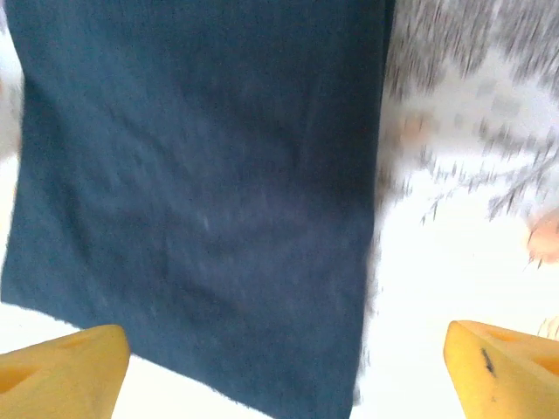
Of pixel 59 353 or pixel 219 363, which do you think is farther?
pixel 219 363

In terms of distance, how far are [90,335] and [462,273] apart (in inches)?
5.19

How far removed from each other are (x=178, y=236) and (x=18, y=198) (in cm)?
13.7

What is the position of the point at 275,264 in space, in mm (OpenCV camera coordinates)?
(-3, 27, 170)

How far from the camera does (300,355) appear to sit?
16.7 centimetres

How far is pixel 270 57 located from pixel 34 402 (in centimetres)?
14.7

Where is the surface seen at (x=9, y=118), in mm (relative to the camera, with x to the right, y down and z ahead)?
(-226, -75, 278)

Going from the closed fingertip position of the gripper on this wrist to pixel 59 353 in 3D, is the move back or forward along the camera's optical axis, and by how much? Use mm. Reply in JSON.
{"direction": "back", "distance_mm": 20}

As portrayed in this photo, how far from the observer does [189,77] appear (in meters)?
0.17

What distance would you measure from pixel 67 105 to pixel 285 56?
0.15 m

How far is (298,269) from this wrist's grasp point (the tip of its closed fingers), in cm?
7.2

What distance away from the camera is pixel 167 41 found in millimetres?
176

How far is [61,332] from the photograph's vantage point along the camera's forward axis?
0.26 metres

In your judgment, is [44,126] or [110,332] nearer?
[110,332]

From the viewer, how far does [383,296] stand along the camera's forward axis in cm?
15.2

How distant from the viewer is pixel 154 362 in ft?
0.67

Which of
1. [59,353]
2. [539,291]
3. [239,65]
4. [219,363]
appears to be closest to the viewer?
[59,353]

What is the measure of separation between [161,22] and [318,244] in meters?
0.14

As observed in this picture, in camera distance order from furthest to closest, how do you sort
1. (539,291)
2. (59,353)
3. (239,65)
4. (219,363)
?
1. (219,363)
2. (239,65)
3. (539,291)
4. (59,353)

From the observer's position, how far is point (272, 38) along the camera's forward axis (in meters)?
0.15

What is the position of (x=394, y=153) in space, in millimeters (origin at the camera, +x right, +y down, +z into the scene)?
(48, -24, 146)

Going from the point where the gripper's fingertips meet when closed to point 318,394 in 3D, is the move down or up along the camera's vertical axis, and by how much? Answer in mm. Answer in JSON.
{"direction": "down", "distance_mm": 54}

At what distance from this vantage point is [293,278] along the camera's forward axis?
0.545ft

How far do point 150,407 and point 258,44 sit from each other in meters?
0.23

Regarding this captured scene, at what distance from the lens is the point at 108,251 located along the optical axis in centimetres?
21.2

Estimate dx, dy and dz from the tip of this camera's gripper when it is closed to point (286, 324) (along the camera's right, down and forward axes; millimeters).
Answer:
(1, 22, 76)

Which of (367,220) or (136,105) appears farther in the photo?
(136,105)
